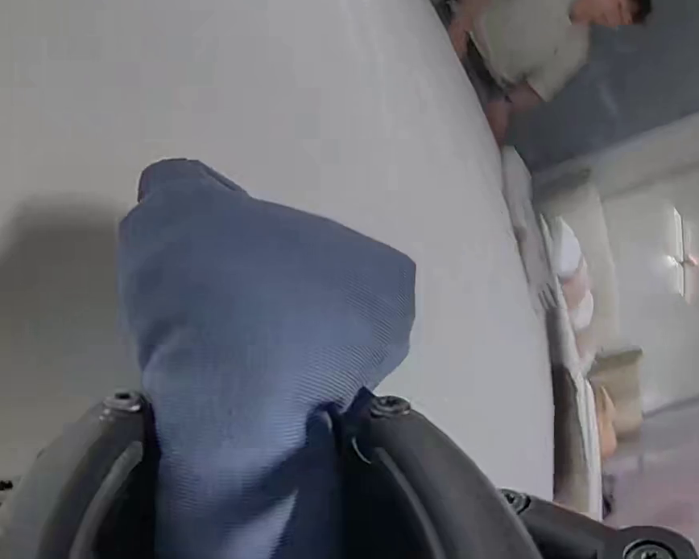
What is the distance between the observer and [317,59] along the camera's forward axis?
417mm

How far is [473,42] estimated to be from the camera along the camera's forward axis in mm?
1575

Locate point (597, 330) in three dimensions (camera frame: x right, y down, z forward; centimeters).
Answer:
(227.1, 53.9, 387.5)

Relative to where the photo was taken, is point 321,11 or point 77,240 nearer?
point 77,240

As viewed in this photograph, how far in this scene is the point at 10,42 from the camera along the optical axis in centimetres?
14.8

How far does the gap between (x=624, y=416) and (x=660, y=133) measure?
144.44 inches

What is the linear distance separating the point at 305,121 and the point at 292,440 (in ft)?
1.063

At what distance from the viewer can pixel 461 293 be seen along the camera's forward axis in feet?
2.168

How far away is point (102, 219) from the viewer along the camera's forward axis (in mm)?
188

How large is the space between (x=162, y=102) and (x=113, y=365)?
149mm

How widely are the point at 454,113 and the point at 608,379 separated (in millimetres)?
4622

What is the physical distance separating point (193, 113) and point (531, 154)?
3.257 meters

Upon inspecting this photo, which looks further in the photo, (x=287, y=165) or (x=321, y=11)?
(x=321, y=11)

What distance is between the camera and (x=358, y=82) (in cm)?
49.6

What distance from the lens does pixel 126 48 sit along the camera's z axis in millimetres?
210

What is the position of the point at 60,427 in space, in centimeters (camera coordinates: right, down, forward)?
(-11.1, 6.5, 15.5)

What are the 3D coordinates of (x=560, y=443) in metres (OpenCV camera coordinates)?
(0.989, 0.789, 1.964)

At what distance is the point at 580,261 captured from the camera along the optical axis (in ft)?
10.139

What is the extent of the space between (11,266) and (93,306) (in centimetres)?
4.1

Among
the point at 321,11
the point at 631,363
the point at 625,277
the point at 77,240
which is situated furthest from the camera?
the point at 631,363

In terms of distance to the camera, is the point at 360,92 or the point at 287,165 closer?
the point at 287,165

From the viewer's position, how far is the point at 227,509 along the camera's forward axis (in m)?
0.083

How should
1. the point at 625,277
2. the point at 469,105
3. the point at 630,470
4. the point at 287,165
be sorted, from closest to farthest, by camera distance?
1. the point at 287,165
2. the point at 469,105
3. the point at 625,277
4. the point at 630,470
